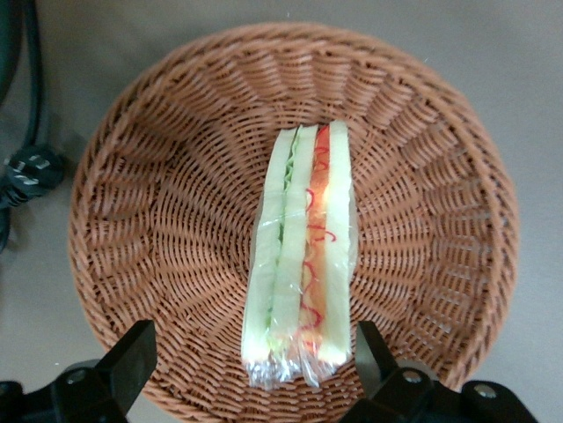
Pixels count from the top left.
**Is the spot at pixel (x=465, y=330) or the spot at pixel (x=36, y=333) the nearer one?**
It's the spot at pixel (x=465, y=330).

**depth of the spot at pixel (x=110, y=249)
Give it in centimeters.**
About 24.8 cm.

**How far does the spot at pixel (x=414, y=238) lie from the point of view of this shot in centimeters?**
Approximately 25.1 cm.

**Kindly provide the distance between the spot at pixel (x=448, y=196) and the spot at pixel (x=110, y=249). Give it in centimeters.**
Looks like 24.1 cm.

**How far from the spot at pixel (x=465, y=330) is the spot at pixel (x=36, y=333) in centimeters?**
Roughly 36.1 cm in a straight line.

